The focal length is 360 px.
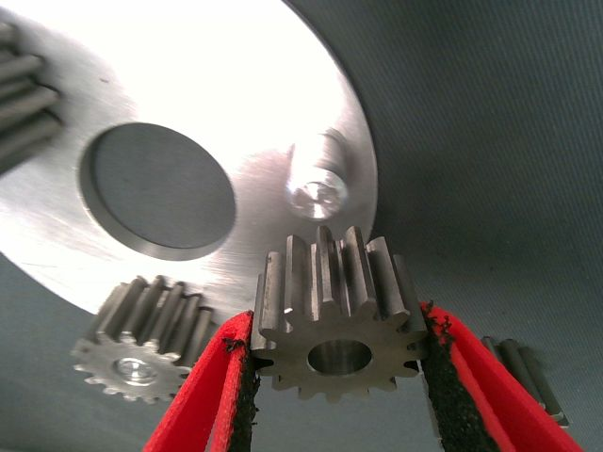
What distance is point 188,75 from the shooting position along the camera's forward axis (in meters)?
0.094

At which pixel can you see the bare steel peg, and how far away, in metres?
(317,184), 0.082 metres

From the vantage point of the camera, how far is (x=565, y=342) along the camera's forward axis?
156mm

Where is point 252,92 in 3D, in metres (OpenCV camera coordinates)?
(-0.014, -0.034, 0.096)

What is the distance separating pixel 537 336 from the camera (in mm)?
155

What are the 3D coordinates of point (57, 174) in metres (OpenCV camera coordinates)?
(-0.078, -0.014, 0.112)

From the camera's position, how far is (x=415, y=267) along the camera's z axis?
5.36 inches

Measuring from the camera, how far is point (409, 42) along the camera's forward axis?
9.4cm

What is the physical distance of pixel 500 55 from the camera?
0.094m

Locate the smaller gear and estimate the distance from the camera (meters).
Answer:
(337, 327), 0.076 meters

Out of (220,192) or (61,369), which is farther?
(61,369)

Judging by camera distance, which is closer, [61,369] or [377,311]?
[377,311]

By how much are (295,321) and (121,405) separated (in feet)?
0.614

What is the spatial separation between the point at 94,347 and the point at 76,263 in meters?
0.034

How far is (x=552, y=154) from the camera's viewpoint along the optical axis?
0.109 m

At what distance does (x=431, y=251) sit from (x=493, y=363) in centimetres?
6.5

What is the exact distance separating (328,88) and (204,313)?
0.096 metres

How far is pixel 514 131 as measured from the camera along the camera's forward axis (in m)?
0.105

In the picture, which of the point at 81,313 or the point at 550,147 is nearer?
the point at 550,147
